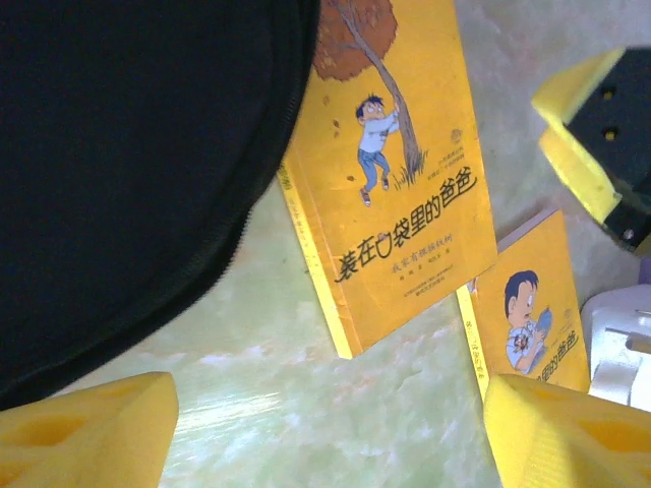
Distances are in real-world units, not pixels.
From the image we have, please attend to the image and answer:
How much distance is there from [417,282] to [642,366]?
0.981 ft

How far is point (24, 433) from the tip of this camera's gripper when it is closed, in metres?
0.059

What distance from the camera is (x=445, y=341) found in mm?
315

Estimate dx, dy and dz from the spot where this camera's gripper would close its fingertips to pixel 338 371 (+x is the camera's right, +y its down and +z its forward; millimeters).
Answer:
(7, 53, 163)

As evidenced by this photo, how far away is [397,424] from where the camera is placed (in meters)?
0.294

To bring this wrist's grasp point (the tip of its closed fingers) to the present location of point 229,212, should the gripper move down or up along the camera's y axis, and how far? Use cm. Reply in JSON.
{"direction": "up", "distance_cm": 4.1}

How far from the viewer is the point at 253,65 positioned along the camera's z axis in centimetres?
15.4

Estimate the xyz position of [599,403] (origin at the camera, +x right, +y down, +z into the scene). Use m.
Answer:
(0.051, 0.030, 0.074)

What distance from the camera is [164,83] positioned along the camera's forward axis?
0.481 ft

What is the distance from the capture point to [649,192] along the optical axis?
0.152 metres

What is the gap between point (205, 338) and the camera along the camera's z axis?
207 millimetres

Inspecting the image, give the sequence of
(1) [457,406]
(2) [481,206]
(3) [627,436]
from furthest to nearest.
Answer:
(1) [457,406] > (2) [481,206] > (3) [627,436]

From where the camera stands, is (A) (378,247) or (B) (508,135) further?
(B) (508,135)

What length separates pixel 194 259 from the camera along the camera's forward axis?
0.142 m

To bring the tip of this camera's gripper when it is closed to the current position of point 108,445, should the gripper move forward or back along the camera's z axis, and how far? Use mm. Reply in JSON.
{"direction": "back", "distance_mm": 28}

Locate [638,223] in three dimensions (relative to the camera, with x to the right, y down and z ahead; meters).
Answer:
(0.168, -0.011, 0.213)

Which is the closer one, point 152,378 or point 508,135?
point 152,378

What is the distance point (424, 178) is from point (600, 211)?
0.100 metres

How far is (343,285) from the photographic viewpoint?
0.778 ft

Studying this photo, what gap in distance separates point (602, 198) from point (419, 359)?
16.1 cm

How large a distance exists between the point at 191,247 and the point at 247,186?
0.030 meters

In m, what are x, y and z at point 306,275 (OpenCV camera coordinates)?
(-0.011, 0.019, 0.237)

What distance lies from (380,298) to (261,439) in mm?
110

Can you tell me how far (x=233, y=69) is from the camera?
5.98 inches

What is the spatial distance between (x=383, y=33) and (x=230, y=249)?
0.534ft

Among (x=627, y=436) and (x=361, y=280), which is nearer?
(x=627, y=436)

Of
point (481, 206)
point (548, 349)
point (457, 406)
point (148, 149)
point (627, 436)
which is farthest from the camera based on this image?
point (548, 349)
